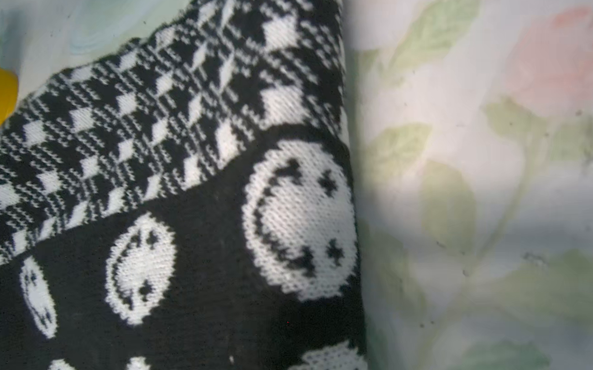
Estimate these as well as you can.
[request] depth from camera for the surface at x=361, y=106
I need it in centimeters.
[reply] 18.4
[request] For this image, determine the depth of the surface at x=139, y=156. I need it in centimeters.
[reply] 23.9
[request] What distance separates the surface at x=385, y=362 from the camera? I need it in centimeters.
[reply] 14.2
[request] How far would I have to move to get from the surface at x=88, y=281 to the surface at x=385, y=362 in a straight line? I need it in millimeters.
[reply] 220
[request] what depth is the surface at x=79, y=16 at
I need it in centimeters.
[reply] 44.6
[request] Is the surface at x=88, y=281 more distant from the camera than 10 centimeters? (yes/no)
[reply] yes
